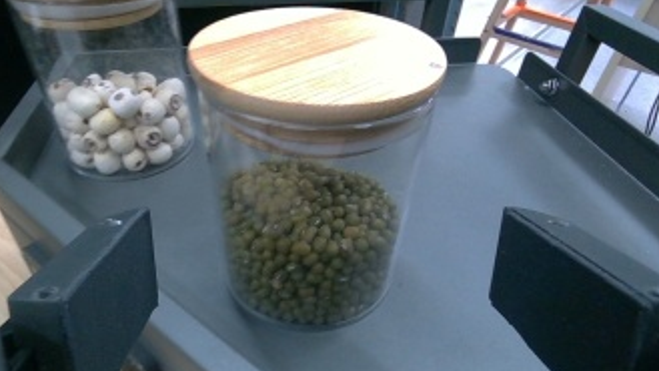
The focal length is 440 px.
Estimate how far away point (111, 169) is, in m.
0.228
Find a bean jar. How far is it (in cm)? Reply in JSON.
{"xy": [315, 173], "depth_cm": 12.4}
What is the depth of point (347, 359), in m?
0.156
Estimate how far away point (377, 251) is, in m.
0.149
